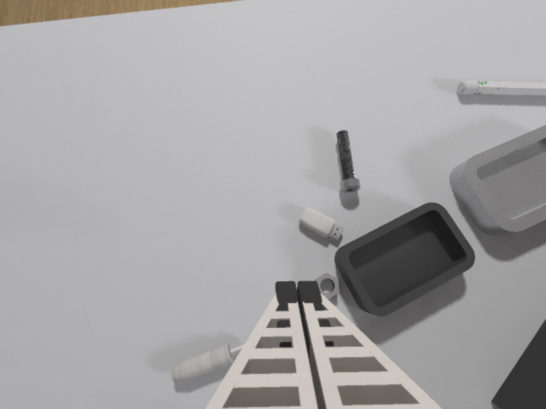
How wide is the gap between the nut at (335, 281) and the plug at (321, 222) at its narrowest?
approximately 0.021 m
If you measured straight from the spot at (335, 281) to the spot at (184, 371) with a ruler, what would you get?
approximately 0.096 m
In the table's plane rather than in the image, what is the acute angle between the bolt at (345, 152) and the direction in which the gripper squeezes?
approximately 87 deg
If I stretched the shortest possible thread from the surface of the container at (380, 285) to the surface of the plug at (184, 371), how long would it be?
approximately 0.066 m
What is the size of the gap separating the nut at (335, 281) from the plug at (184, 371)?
approximately 0.048 m
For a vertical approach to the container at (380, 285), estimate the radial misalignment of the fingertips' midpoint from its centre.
approximately 0.069 m
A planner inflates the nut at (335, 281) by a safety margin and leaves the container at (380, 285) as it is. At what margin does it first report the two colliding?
approximately 0.004 m
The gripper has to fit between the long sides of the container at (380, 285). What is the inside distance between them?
approximately 0.033 m
